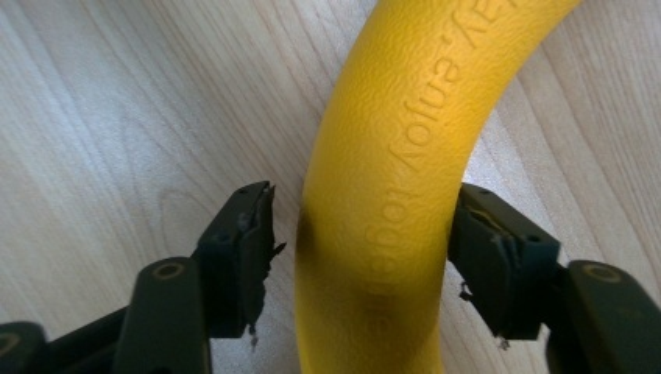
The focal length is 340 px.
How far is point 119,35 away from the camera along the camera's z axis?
0.359ft

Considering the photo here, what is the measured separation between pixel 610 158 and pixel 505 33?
0.07 m

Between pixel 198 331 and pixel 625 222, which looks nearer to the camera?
pixel 198 331

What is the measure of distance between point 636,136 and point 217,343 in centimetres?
16.3

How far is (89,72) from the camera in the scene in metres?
0.11

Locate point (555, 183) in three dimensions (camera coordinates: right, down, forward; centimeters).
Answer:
(7.8, -0.1, 11.6)

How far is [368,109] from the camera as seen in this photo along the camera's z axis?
0.08m

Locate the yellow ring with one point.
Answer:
(390, 156)

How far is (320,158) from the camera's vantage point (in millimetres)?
86

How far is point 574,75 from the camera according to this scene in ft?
0.36

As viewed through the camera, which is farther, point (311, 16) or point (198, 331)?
point (311, 16)

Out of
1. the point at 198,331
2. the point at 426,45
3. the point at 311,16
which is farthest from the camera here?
the point at 311,16

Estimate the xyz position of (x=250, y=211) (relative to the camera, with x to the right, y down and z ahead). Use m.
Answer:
(-0.018, 0.006, 0.078)

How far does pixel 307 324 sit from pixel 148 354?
1.94 inches

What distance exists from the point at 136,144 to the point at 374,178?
0.281 feet

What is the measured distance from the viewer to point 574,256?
0.392 feet

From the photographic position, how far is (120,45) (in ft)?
0.36

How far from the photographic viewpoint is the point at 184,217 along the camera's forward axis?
118 millimetres
